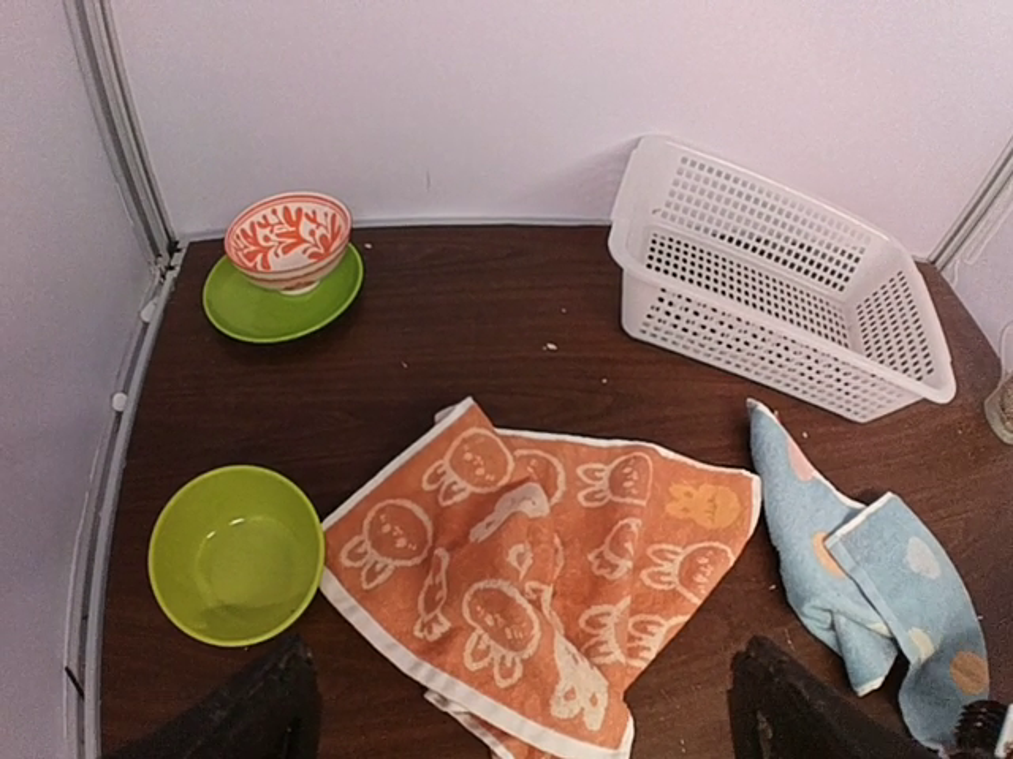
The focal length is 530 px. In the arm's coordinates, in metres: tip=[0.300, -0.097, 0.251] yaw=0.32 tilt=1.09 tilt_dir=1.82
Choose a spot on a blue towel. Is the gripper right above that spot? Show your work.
Blue towel: pixel (874, 585)
Where the gripper would land: (471, 719)
Error right in the picture ≈ 0.307 m
Error up in the picture ≈ 0.075 m
Picture right, in the arm's axes = (cos(yaw), sin(yaw)) = (cos(0.32), sin(0.32)) = (0.949, 0.315)
Picture up, in the arm's axes = (-sin(yaw), cos(yaw)) = (-0.315, 0.949)
Move = error right × picture right + error up × picture up = 0.307 × (0.949, 0.315) + 0.075 × (-0.315, 0.949) = (0.268, 0.168) m
New position = tip + move = (0.300, -0.097) + (0.268, 0.168) = (0.568, 0.071) m
Length of the move = √(0.268² + 0.168²) = 0.316 m
Lined up (within 0.02 m)? 0.316 ≥ 0.02, so no
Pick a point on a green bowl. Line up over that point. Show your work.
Green bowl: pixel (238, 538)
Where the gripper would land: (471, 719)
Error right in the picture ≈ -0.161 m
Error up in the picture ≈ 0.096 m
Picture right, in the arm's axes = (cos(yaw), sin(yaw)) = (cos(0.32), sin(0.32)) = (0.949, 0.315)
Picture up, in the arm's axes = (-sin(yaw), cos(yaw)) = (-0.315, 0.949)
Move = error right × picture right + error up × picture up = -0.161 × (0.949, 0.315) + 0.096 × (-0.315, 0.949) = (-0.183, 0.040) m
New position = tip + move = (0.300, -0.097) + (-0.183, 0.040) = (0.117, -0.057) m
Length of the move = √((-0.183)² + 0.040²) = 0.187 m
Already lined up (within 0.02 m)? 0.187 ≥ 0.02, so no
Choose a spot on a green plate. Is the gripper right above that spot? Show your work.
Green plate: pixel (247, 312)
Where the gripper would land: (471, 719)
Error right in the picture ≈ -0.222 m
Error up in the picture ≈ 0.305 m
Picture right, in the arm's axes = (cos(yaw), sin(yaw)) = (cos(0.32), sin(0.32)) = (0.949, 0.315)
Picture up, in the arm's axes = (-sin(yaw), cos(yaw)) = (-0.315, 0.949)
Move = error right × picture right + error up × picture up = -0.222 × (0.949, 0.315) + 0.305 × (-0.315, 0.949) = (-0.307, 0.220) m
New position = tip + move = (0.300, -0.097) + (-0.307, 0.220) = (-0.007, 0.123) m
Length of the move = √((-0.307)² + 0.220²) = 0.378 m
Lined up (within 0.02 m)? 0.378 ≥ 0.02, so no
